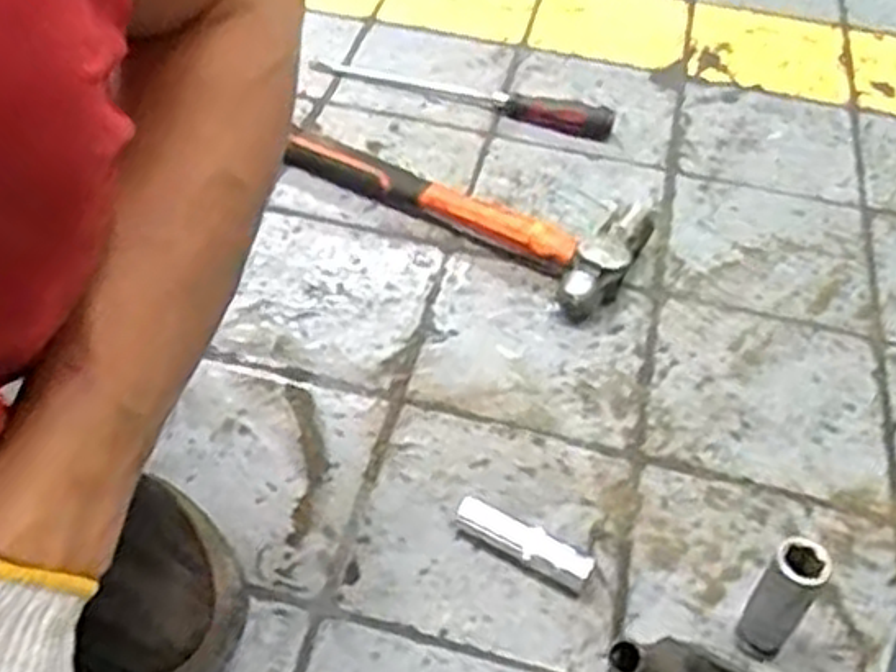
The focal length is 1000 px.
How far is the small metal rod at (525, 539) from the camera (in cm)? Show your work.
Edges: (457, 506), (589, 580)
Actual span: about 8.5 cm
Span in the image = sqrt((589 - 457)^2 + (580 - 506)^2) = 151 px
Depth = focal length * actual span / span in the image = 1000 * 8.5 / 151 = 56.3 cm
